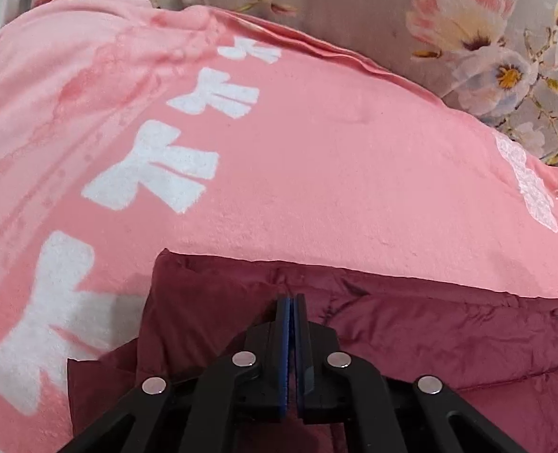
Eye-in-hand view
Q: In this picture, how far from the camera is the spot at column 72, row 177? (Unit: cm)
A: The camera is 19.3 centimetres from the spot at column 72, row 177.
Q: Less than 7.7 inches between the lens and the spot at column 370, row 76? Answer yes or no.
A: no
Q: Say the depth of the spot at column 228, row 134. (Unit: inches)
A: 11.0 inches, roughly.
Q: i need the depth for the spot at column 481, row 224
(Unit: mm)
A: The camera is 293 millimetres from the spot at column 481, row 224.
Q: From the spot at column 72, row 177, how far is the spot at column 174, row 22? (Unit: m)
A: Roughly 0.329 metres in a straight line.
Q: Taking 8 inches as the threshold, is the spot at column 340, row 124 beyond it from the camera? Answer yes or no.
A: yes
